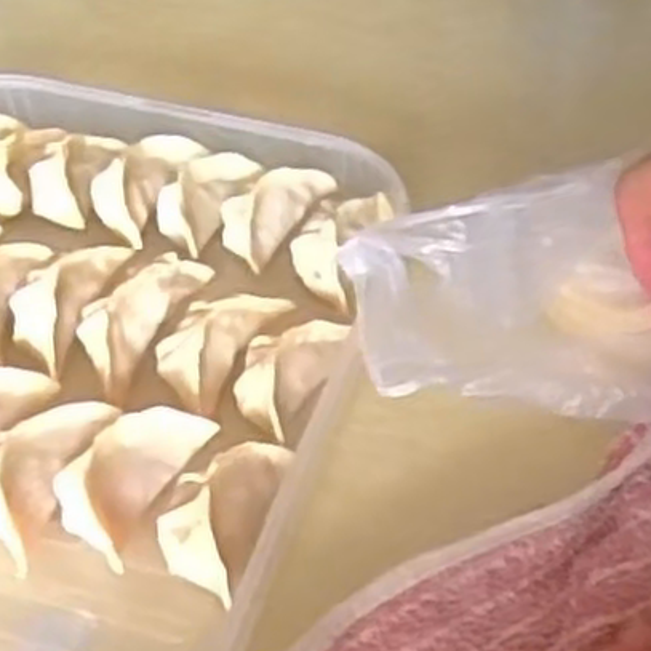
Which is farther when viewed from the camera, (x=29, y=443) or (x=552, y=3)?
(x=552, y=3)

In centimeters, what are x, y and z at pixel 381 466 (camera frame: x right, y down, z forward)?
(2.1, 5.1, 40.4)

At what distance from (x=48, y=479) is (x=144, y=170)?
0.497 feet

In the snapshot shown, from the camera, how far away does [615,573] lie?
34.4cm

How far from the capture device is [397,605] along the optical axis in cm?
34.6

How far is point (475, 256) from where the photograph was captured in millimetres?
388

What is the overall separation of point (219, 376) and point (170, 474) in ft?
0.146

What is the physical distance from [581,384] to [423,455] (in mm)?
76

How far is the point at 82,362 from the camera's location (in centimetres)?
42.4

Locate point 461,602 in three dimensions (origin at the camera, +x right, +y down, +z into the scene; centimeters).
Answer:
(4.3, 8.7, 35.0)

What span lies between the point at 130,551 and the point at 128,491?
1.9 centimetres

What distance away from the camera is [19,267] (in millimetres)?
446

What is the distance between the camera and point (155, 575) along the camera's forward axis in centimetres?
36.9

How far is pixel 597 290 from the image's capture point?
38.1cm

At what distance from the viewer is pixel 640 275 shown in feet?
1.207

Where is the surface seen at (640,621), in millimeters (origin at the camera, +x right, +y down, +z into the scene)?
(96, 90, 334)

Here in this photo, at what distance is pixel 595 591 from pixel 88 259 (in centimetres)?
22.9

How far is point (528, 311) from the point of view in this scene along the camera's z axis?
0.371 metres
